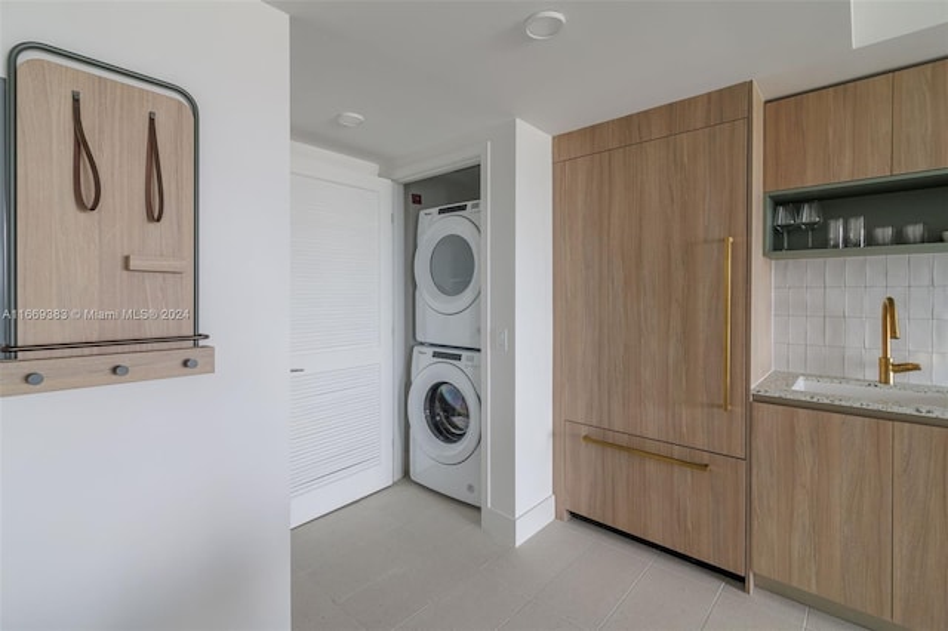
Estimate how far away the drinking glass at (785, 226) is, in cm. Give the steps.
Edges: (784, 204), (784, 250)
Real span ≈ 21.9 cm
Span in the image = 250 - 204 = 46 px
Focal length ≈ 440 px
Distance = focal length × real span / span in the image = 440 × 21.9 / 46 = 209.5 cm
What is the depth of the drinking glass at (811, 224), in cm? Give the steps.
Edges: (809, 201), (812, 247)
Real span ≈ 21.4 cm
Span in the image = √((812 - 809)² + (247 - 201)²) = 46 px
Distance = focal length × real span / span in the image = 440 × 21.4 / 46 = 204.7 cm
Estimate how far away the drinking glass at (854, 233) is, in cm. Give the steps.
Edges: (855, 216), (856, 247)
Real span ≈ 13.8 cm
Span in the image = √((856 - 855)² + (247 - 216)²) = 31 px
Distance = focal length × real span / span in the image = 440 × 13.8 / 31 = 195.9 cm
